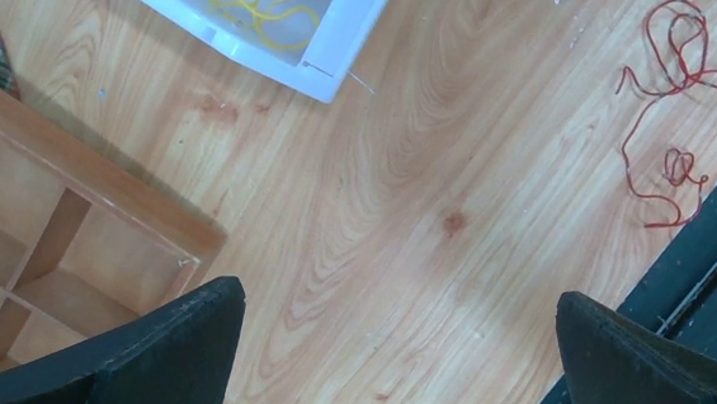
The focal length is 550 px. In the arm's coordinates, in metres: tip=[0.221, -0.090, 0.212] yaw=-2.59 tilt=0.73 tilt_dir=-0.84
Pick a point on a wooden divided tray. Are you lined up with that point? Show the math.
Wooden divided tray: at (15, 228)
Going straight down, the gripper lands at: (451, 206)
Error right in the image ~ -0.292 m
Error up in the image ~ -0.022 m
Image right, in the arm's axes = (cos(yaw), sin(yaw)) = (cos(-2.59), sin(-2.59)) = (-0.852, -0.524)
Image up, in the arm's axes = (-sin(yaw), cos(yaw)) = (0.524, -0.852)
Move = error right * image right + error up * image up = -0.292 * (-0.852, -0.524) + (-0.022) * (0.524, -0.852) = (0.237, 0.172) m
Goal = tip + move = (0.221, -0.090) + (0.237, 0.172) = (0.458, 0.082) m
Length of the move = sqrt(0.237**2 + 0.172**2) = 0.293 m
Lined up (within 0.02 m)? 0.293 >= 0.02, so no
